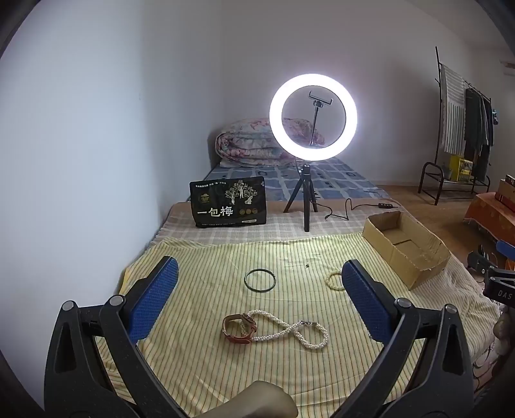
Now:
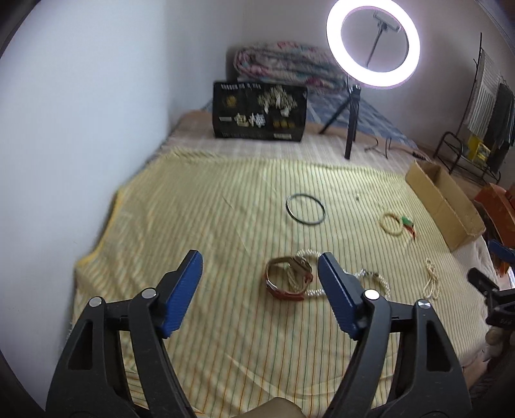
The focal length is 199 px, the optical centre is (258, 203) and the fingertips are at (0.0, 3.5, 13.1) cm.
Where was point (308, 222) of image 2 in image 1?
[261, 290]
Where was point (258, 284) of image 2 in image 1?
[219, 332]
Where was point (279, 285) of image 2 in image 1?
[234, 333]
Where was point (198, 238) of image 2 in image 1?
[181, 304]
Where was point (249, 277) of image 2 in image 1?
[214, 328]
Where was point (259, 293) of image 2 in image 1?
[220, 338]
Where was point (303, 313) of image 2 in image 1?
[250, 351]
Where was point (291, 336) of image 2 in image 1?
[241, 366]
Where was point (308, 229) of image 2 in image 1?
[259, 295]
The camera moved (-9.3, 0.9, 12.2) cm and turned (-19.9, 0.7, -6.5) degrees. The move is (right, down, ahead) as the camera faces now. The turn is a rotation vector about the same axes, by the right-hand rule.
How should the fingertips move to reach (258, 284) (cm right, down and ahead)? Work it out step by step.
In image 1: (219, 332)
Lens distortion: too large to triangulate
Estimated depth ≈ 23.1 cm
Right of the camera ≈ 0.0 cm
Down from the camera ≈ 10.0 cm
From the fingertips = (right, down, depth) - fingertips = (0.0, 10.0, 23.1) - (0.0, 3.5, 13.1) = (0.0, 6.5, 10.0) cm
If I closed now, would that point be between the fingertips? no
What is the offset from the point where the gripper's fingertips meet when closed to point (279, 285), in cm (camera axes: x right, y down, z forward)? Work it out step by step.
In image 1: (234, 333)
Lens distortion: too large to triangulate
Estimated depth ≈ 23.3 cm
Right of the camera ≈ 2.7 cm
Down from the camera ≈ 10.3 cm
From the fingertips = (right, down, depth) - fingertips = (2.7, 10.3, 23.3) - (0.0, 3.5, 13.1) = (2.7, 6.8, 10.2) cm
If I closed now, would that point be between the fingertips? no
